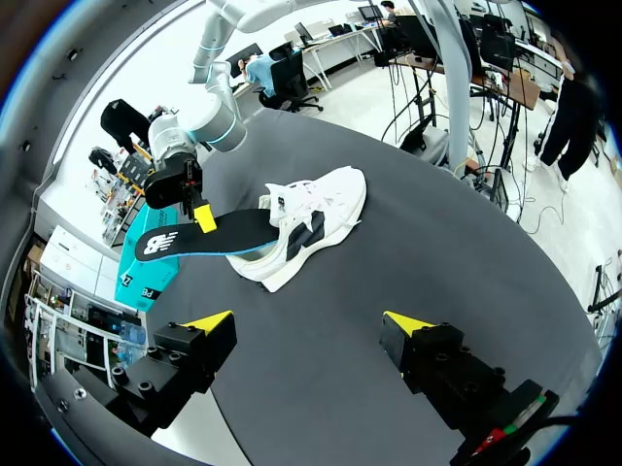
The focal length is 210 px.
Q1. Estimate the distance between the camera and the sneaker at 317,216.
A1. It's about 33.6 centimetres away.

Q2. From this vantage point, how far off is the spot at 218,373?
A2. Estimated at 34.0 centimetres.

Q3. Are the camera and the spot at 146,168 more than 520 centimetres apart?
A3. no

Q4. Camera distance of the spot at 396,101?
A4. Estimated at 174.2 centimetres.

